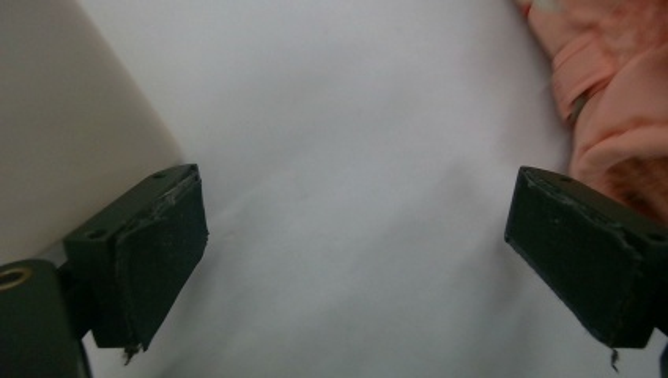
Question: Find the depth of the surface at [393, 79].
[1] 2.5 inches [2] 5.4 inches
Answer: 2

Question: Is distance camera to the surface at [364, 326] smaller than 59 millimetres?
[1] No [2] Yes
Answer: 1

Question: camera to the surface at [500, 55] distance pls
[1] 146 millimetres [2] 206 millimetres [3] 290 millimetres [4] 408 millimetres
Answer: 1

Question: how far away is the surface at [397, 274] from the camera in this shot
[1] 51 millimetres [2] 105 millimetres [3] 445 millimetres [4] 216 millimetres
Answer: 2

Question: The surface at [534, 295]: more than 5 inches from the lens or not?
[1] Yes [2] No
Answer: 2

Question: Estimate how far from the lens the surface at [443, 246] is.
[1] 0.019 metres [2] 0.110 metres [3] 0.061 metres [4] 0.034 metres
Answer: 2

